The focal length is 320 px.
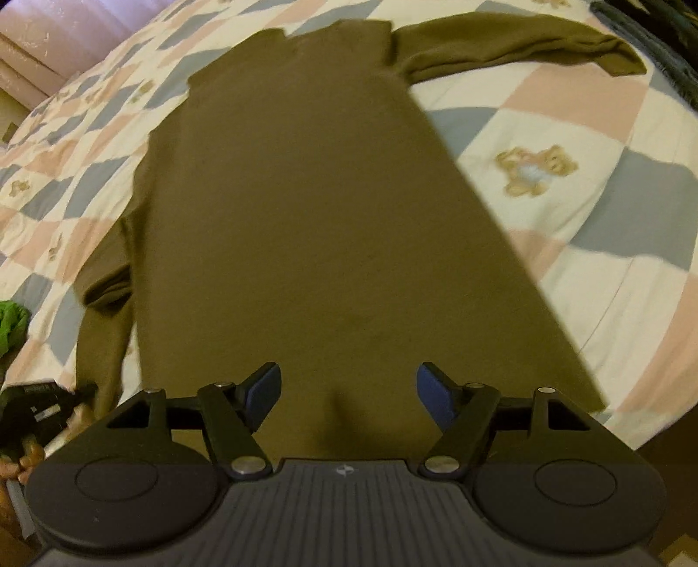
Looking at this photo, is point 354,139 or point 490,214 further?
point 354,139

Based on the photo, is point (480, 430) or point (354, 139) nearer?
point (480, 430)

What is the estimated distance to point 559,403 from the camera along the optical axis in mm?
77

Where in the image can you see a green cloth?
[11, 320]

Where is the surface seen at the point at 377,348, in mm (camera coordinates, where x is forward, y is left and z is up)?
(222, -19, -35)

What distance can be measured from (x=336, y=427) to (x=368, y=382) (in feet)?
0.130

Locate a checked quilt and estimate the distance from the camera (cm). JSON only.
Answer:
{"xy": [567, 144], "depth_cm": 21.6}

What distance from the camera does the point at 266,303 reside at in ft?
0.827

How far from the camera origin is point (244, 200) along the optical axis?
0.286 meters

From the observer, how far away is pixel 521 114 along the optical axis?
23.1 cm

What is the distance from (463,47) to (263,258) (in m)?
0.310

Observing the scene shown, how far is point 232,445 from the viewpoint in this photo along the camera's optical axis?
6.4 centimetres

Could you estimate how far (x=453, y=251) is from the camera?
221 millimetres

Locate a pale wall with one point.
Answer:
[47,31]

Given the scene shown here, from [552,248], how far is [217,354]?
0.282 m

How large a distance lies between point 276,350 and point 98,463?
0.644 ft

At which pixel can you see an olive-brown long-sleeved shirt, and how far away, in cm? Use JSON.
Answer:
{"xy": [314, 209], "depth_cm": 26.0}

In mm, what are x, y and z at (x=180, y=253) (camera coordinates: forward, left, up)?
(296, 170, 45)

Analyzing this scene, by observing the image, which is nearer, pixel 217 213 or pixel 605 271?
pixel 605 271

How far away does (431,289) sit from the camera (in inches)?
8.66

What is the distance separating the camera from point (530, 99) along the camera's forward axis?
231mm
